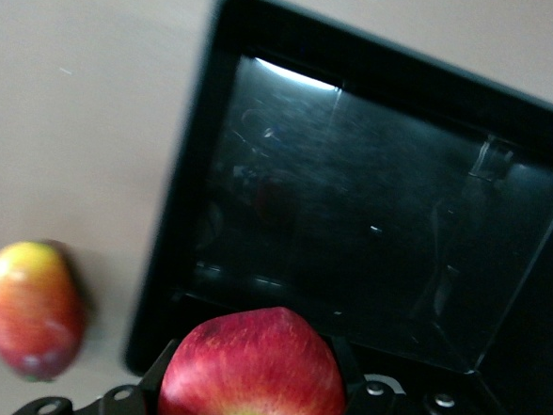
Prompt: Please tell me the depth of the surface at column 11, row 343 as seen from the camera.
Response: 294 millimetres

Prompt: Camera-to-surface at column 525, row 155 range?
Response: 302 millimetres

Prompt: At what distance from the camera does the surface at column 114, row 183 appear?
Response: 312 millimetres

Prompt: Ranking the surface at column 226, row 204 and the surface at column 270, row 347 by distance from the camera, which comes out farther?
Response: the surface at column 226, row 204

